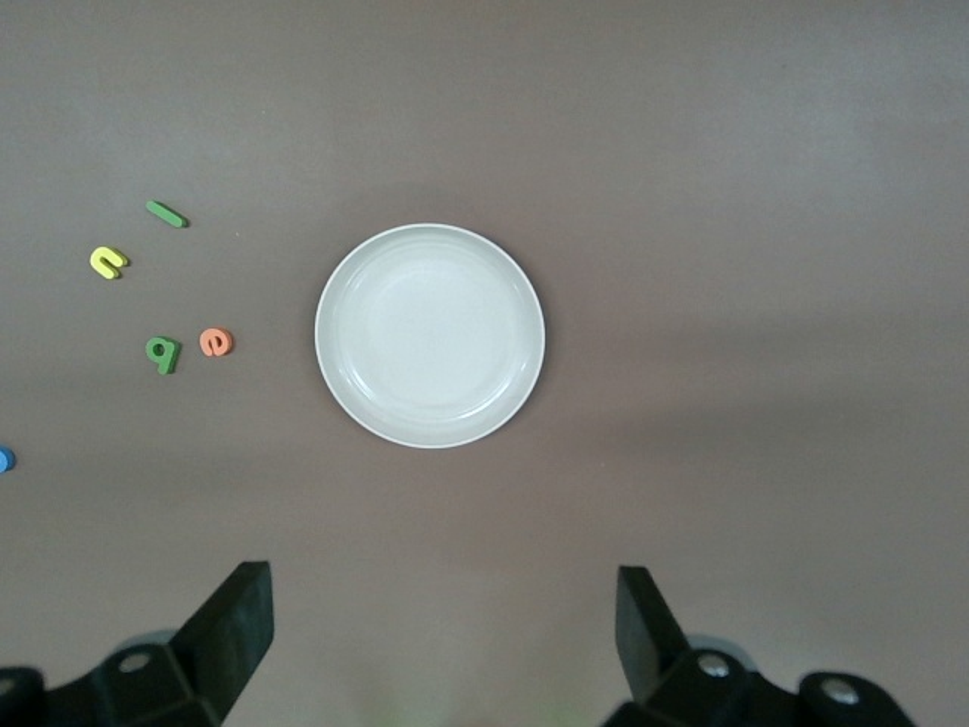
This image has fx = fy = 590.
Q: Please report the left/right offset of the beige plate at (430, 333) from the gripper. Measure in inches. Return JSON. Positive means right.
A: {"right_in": -1.5}
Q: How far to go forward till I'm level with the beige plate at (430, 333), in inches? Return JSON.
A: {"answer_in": 14.5}
